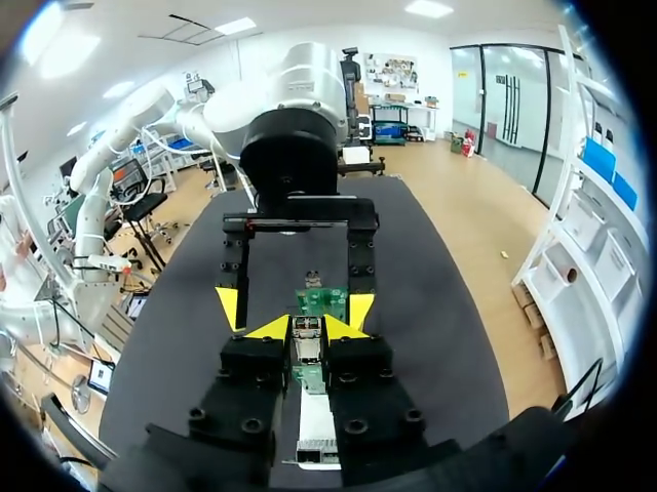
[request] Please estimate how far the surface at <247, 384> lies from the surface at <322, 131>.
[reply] 5.6 in
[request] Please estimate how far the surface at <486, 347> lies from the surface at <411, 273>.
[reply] 8.0 in
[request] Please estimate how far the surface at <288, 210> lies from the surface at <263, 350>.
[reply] 5.0 in
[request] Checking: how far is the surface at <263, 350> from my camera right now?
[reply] 2.9 in
